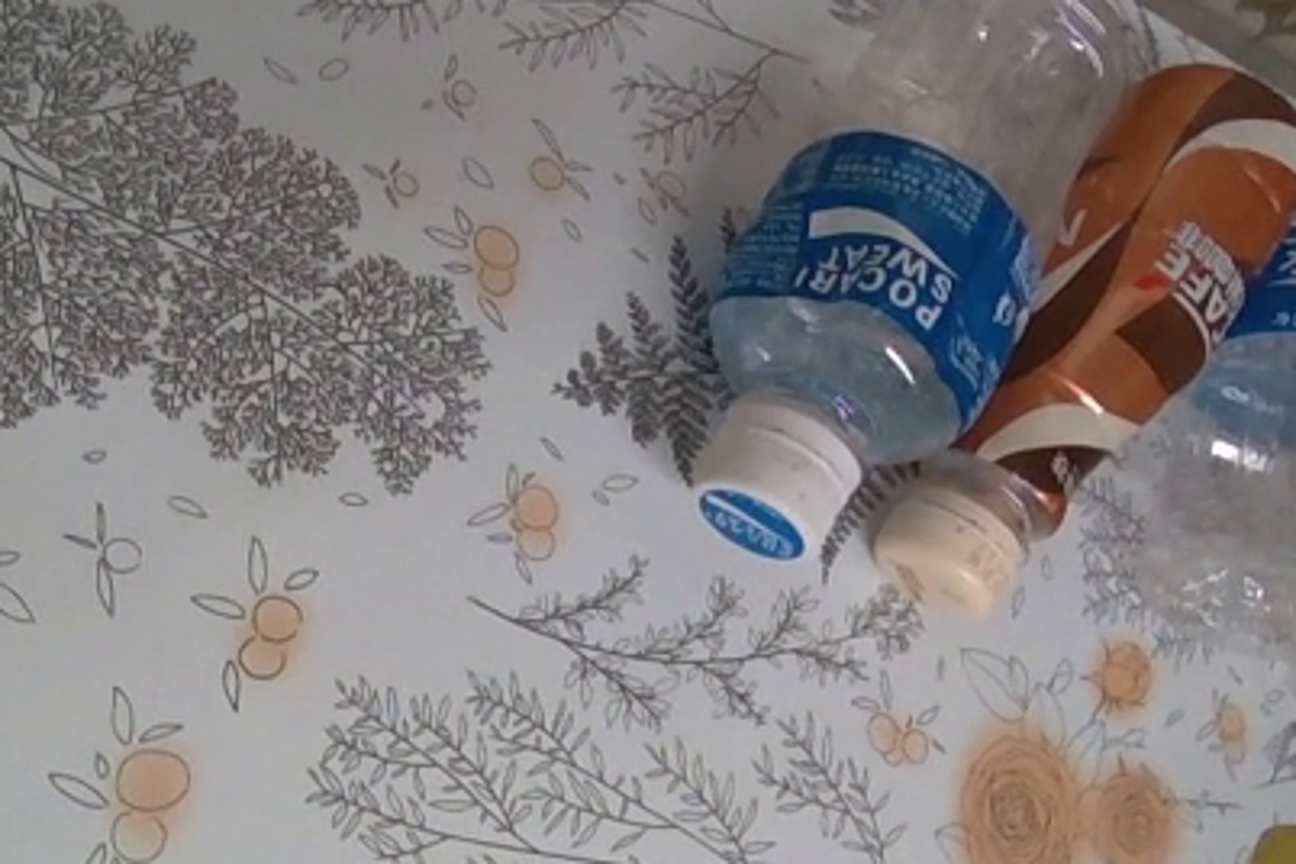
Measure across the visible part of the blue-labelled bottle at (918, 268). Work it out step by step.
Actual span: about 6.2 cm
Endpoints: (782, 178), (1017, 333)
Apparent span = sqrt((1017 - 782)^2 + (333 - 178)^2) = 282 px
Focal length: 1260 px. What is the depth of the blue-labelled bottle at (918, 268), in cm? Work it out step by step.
Distance from the camera = focal length * actual span / apparent span = 1260 * 6.2 / 282 = 27.7 cm
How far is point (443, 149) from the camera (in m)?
0.285
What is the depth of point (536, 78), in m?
0.301
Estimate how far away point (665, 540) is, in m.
0.291
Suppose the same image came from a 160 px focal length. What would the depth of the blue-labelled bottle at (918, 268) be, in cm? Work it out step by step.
Distance from the camera = focal length * actual span / apparent span = 160 * 6.2 / 282 = 3.5 cm
